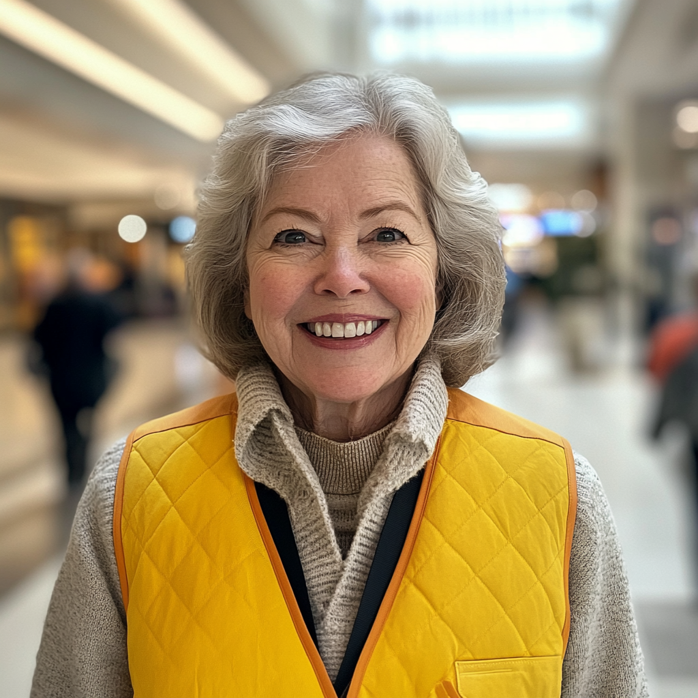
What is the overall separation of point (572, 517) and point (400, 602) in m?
0.29

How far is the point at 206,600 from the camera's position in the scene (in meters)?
1.05

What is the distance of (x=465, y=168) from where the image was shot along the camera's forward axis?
1151 millimetres

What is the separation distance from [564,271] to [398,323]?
11.9 metres

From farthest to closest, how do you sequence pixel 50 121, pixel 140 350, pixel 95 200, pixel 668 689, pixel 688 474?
pixel 140 350, pixel 95 200, pixel 50 121, pixel 688 474, pixel 668 689

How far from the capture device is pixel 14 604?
3727 mm

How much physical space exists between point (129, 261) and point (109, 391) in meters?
1.60

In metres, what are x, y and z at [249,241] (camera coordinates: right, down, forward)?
(-0.15, -0.17, 1.12)

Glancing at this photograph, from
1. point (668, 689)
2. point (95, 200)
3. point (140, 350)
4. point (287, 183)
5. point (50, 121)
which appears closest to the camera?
point (287, 183)

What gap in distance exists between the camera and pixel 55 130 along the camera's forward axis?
5203 millimetres

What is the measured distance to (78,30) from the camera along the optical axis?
14.7 feet

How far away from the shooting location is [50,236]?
5.27 meters

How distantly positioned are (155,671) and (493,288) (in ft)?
2.59

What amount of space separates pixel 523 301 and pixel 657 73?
8.16 m

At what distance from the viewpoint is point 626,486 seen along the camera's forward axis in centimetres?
556

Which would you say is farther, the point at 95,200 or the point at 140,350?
the point at 140,350

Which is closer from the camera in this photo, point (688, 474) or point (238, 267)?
point (238, 267)

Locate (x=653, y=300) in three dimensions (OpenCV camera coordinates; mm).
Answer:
(4165, -667, 9969)

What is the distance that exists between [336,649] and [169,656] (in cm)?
24

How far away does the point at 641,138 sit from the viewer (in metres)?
11.1

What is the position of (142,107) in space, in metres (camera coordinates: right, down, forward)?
(-1.78, -2.08, 6.26)

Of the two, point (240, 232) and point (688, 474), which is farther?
point (688, 474)

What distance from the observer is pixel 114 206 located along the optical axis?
6.34 meters
